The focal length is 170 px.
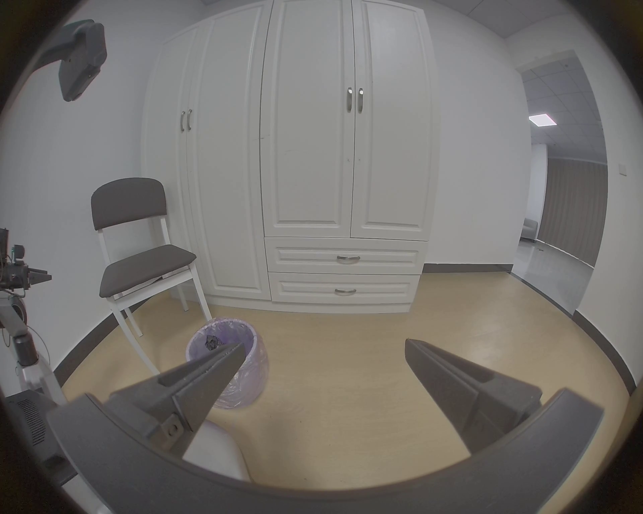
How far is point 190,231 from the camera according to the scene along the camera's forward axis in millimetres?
788

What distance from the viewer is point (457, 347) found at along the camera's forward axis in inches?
26.16

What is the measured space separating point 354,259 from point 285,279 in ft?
1.175

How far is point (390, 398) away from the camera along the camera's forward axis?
49.5 centimetres

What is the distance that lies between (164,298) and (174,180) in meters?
0.843

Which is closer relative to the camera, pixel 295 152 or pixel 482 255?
pixel 295 152

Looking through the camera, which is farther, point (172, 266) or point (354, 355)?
point (354, 355)

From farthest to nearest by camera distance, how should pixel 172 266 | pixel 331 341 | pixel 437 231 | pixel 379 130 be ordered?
pixel 437 231, pixel 331 341, pixel 379 130, pixel 172 266

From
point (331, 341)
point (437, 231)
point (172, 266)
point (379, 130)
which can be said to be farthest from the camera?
point (437, 231)

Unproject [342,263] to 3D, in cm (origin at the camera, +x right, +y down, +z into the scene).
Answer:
(10.0, 3.1, 82.9)

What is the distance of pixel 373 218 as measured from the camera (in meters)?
0.746

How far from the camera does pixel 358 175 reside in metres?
0.679

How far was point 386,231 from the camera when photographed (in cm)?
76.6

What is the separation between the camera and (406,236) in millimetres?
769

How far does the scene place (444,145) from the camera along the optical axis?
3.346 ft

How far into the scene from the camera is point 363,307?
935 millimetres

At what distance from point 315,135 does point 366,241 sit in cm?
51.0

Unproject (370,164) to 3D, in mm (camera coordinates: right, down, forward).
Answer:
(203, -387, 660)

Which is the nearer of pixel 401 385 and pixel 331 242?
pixel 401 385

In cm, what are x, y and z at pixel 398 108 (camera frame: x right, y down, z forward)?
(32.4, -62.8, 55.5)

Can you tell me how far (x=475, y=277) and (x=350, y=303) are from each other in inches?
55.54

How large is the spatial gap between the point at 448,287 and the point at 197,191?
180.1 cm

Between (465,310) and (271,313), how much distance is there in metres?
1.243
